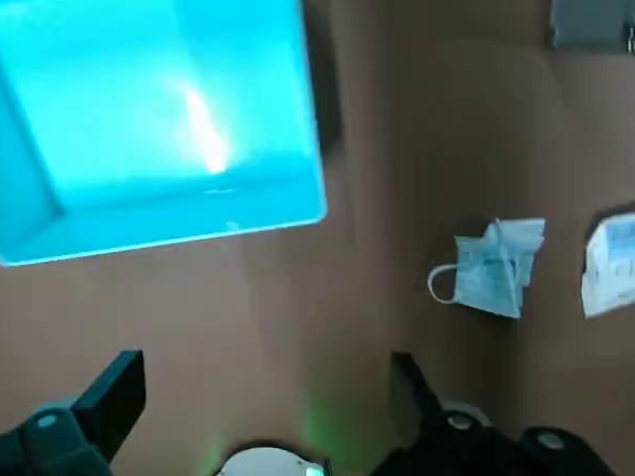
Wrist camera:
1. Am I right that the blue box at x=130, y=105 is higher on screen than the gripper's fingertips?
Yes.
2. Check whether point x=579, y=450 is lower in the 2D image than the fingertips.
Yes.
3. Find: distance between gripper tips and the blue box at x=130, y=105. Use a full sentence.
The gap from the gripper tips to the blue box at x=130, y=105 is around 35.5 centimetres.
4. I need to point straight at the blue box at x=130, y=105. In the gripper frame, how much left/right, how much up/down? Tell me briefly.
Go 16.1 centimetres left and 13.6 centimetres up.
